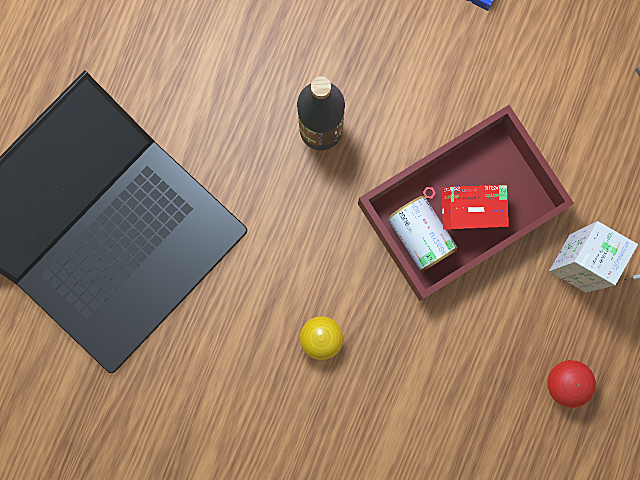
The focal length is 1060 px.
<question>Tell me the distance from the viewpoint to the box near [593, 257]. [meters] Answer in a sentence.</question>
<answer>The camera is separated from the box near [593, 257] by 1.65 m.</answer>
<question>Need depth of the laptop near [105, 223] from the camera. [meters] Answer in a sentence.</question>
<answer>From the look of it, the laptop near [105, 223] is 1.84 m from the camera.</answer>
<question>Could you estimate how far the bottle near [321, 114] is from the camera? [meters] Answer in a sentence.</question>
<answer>Measured from the camera, the bottle near [321, 114] is 1.65 m away.</answer>
